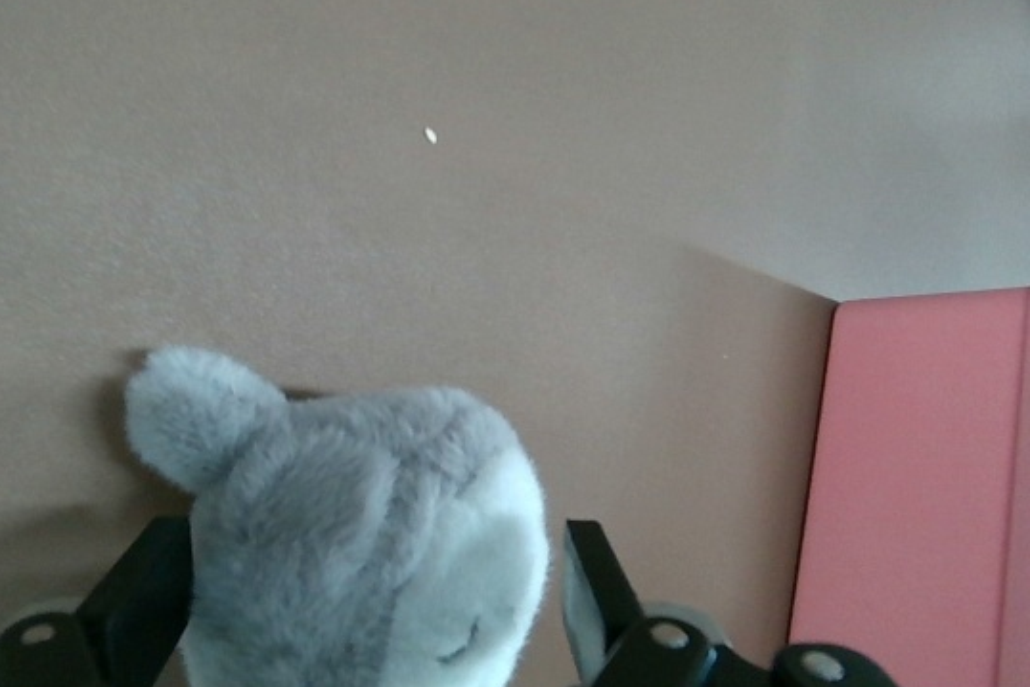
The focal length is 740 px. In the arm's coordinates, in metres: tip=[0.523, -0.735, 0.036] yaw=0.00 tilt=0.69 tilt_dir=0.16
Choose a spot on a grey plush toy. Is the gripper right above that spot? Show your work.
Grey plush toy: pixel (360, 534)
Going straight down, the gripper lands at: (376, 571)
Gap right in the picture ~ -0.017 m
Gap up in the picture ~ 0.016 m
Picture right, in the arm's axes = (cos(yaw), sin(yaw)) = (cos(0.00), sin(0.00)) = (1.000, 0.000)
Picture up, in the arm's axes = (-sin(yaw), cos(yaw)) = (0.000, 1.000)
Move = gap right * picture right + gap up * picture up = -0.017 * (1.000, 0.000) + 0.016 * (0.000, 1.000) = (-0.017, 0.016) m
Goal = tip + move = (0.523, -0.735) + (-0.017, 0.016) = (0.506, -0.719) m
Distance to move = sqrt((-0.017)**2 + 0.016**2) = 0.023 m
Lined up (within 0.02 m)? 0.023 >= 0.02, so no
